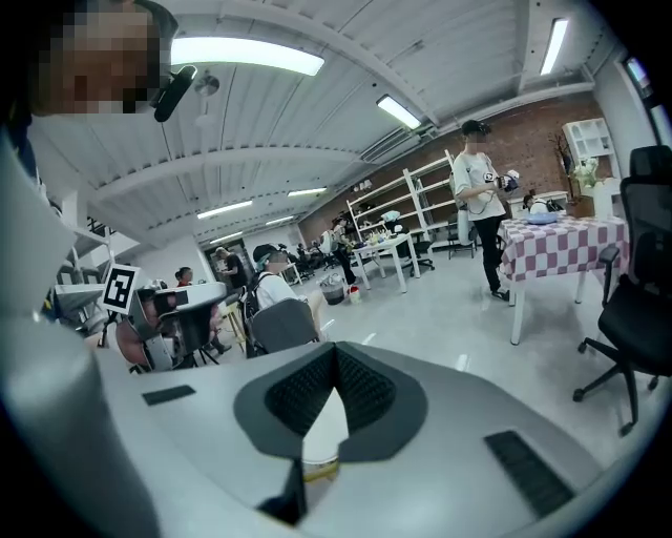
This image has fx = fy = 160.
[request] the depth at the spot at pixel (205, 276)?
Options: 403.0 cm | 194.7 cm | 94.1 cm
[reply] 403.0 cm
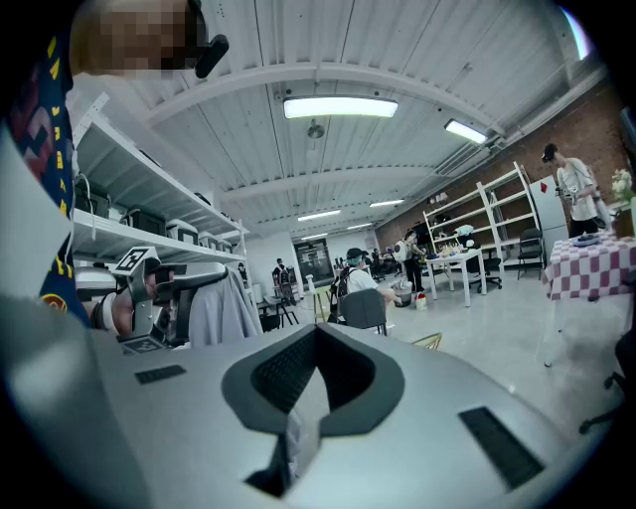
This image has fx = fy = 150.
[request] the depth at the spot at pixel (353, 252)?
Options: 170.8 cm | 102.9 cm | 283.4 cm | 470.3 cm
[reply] 170.8 cm
